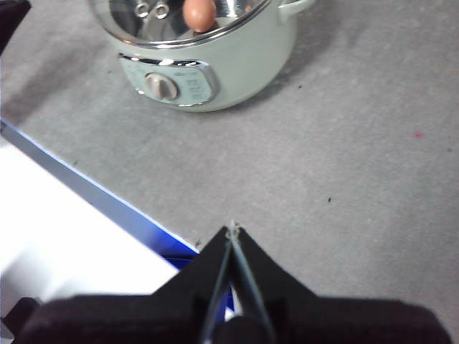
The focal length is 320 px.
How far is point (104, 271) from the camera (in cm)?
38.2
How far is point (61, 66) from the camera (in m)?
0.53
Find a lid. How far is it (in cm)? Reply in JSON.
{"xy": [147, 23], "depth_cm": 45.0}
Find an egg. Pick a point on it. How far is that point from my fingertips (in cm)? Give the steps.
Where the fingertips would meet: at (234, 233), depth: about 13.4 cm
Egg: at (199, 12), depth: about 40.8 cm
Forward = object depth - fingertip depth = 40.8 - 13.4 = 27.4 cm
Right of the fingertips: about -4.5 cm
Down from the fingertips: about -22.6 cm
Total distance = sqrt(forward^2 + right^2 + down^2) = sqrt(27.4^2 + (-4.5)^2 + (-22.6)^2) = 35.8 cm
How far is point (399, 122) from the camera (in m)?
0.40
